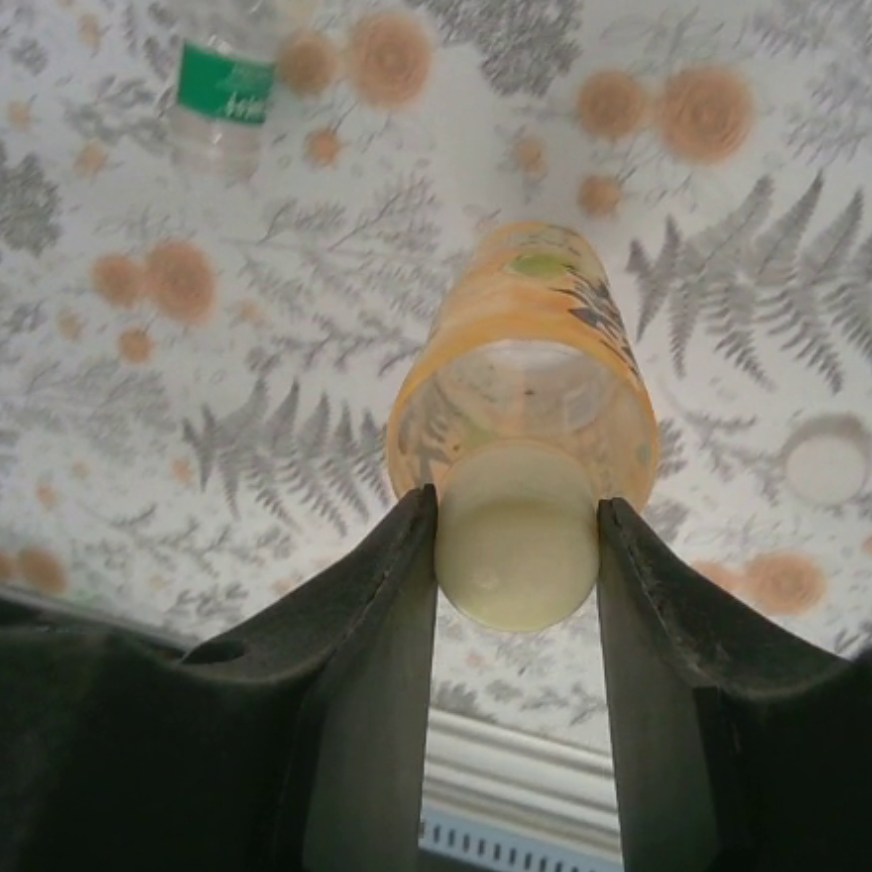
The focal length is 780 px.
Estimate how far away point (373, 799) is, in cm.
8.3
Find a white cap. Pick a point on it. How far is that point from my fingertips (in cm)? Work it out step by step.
Where the fingertips would meet: at (520, 507), depth ≈ 14.9 cm
White cap: at (518, 547), depth ≈ 13.5 cm
Forward = object depth − fingertip depth = 13.5 − 14.9 = -1.4 cm
Right of the fingertips ≈ 0.0 cm
Down from the fingertips ≈ 0.5 cm
Distance = √(forward² + right² + down²) = √((-1.4)² + 0.0² + 0.5²) = 1.5 cm
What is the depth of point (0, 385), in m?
0.494
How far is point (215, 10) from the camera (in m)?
0.372
